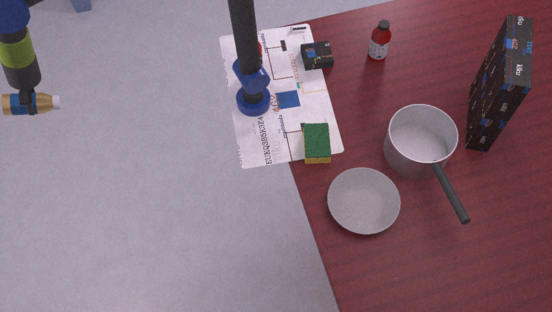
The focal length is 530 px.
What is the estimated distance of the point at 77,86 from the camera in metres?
2.340

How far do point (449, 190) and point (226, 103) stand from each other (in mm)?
1258

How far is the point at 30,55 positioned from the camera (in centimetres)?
95.1

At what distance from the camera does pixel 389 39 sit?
146.6cm

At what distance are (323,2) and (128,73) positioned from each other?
3.188 feet

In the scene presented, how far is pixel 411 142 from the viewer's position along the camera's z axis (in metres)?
1.409

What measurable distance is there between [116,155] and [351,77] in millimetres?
1104

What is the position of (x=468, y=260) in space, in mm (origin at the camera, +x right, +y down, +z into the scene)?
(453, 247, 1258)

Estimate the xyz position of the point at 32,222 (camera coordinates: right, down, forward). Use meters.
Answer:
(-0.929, 0.254, 2.037)

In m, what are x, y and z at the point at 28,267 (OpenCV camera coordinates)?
(-0.903, 0.408, 1.953)

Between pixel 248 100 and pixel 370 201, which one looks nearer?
pixel 370 201

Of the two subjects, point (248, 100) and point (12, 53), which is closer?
point (12, 53)

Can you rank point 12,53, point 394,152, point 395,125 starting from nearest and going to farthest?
point 12,53 → point 394,152 → point 395,125

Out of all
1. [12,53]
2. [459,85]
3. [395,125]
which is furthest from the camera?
[459,85]

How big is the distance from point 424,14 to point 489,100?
48.5 centimetres

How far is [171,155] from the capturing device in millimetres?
2167

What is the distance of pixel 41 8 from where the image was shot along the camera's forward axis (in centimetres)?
256.2

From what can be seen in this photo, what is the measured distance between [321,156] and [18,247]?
1294mm

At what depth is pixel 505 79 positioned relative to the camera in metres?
1.152

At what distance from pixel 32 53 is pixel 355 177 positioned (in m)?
0.787

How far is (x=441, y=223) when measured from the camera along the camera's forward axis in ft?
4.279

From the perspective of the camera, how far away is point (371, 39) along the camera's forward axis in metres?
1.488

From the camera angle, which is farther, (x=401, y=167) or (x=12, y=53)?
(x=401, y=167)
